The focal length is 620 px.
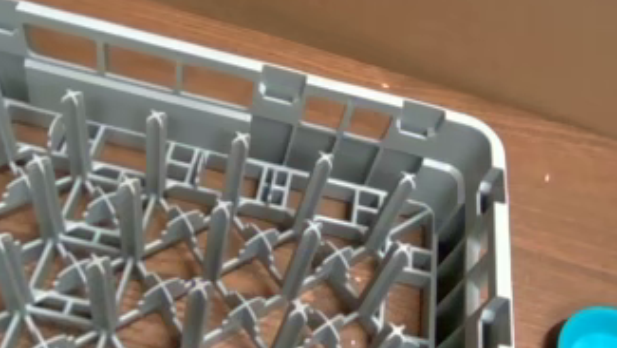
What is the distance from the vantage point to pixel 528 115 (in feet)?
1.97

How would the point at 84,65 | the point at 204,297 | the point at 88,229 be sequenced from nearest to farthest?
the point at 204,297 → the point at 88,229 → the point at 84,65

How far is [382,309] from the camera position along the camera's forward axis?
0.42 metres

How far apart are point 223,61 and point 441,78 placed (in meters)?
0.26

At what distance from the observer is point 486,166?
40.7 cm

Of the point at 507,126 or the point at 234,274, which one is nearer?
the point at 234,274

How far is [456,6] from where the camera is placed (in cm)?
53.9

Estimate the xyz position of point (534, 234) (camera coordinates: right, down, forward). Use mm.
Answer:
(186, 50, 507)

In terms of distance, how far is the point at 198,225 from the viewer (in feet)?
1.41

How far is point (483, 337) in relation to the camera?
0.34 metres

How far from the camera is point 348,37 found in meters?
0.59

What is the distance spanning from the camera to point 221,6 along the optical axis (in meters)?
0.60

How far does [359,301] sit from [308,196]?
78 millimetres

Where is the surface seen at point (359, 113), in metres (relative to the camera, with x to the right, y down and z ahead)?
(0.037, -0.043, 0.448)

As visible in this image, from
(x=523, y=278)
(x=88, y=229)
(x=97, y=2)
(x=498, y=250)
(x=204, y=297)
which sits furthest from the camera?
(x=97, y=2)

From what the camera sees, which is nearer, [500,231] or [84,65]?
[500,231]

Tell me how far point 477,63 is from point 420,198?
17.5 centimetres

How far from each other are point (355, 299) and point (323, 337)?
0.04 m

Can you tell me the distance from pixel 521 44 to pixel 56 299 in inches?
16.89

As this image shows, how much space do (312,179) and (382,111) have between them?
0.225ft

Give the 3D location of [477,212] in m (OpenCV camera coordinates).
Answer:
(0.111, 0.025, 0.405)

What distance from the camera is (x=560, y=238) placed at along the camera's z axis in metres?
0.51
